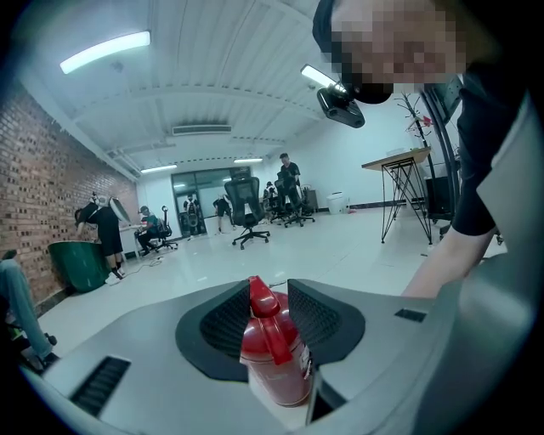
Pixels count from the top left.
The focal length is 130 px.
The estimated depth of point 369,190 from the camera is 260 cm.
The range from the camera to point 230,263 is 135 cm.
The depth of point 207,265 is 140 cm.
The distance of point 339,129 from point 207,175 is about 496 cm.
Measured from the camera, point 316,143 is 351 cm away.
